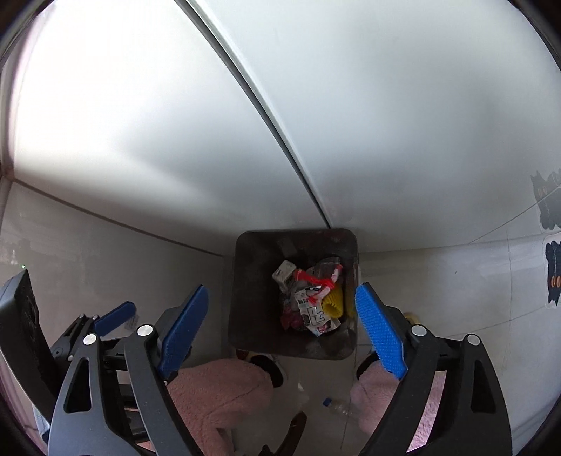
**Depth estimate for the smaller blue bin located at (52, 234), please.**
I don't see any smaller blue bin in this image.

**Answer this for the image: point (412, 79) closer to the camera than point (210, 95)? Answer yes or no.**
yes

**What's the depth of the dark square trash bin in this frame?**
roughly 36.2 cm

